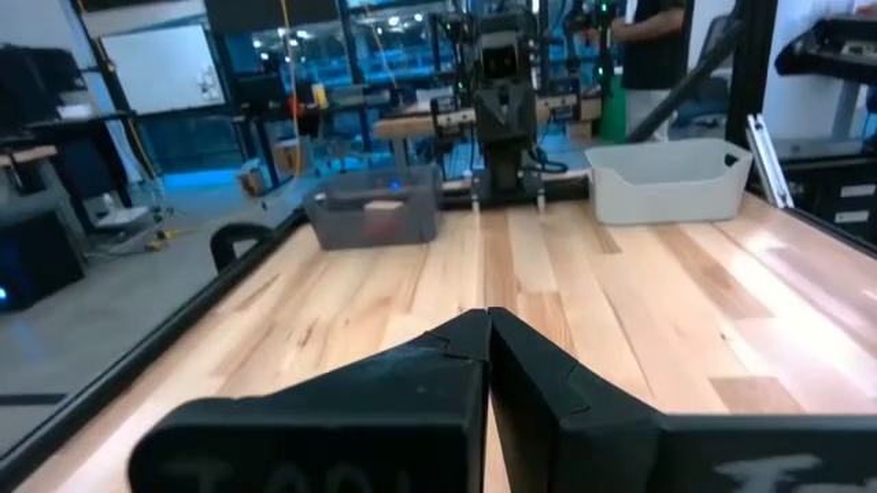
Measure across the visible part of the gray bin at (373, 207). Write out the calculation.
Real size ≈ 18.9 cm
Edge pixels: (308, 213), (437, 203)
Size in pixels = √((437 - 308)² + (213 - 203)²) = 129 px
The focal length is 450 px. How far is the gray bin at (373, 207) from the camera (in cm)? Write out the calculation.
Depth = focal length · real size / size in pixels = 450 · 18.9 / 129 = 65.9 cm
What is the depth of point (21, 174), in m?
3.057
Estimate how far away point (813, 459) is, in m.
0.035
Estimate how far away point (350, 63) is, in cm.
413.2
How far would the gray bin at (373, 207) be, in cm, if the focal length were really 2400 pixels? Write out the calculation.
Depth = focal length · real size / size in pixels = 2400 · 18.9 / 129 = 351.6 cm
